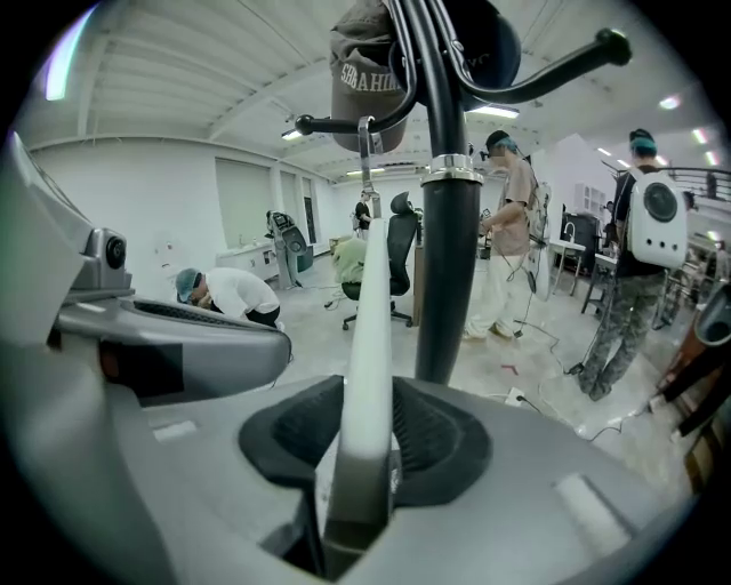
> Where in the image can you see a coat stand? Answer in JSON.
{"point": [443, 263]}
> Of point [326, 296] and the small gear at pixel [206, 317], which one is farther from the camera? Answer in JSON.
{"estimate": null}
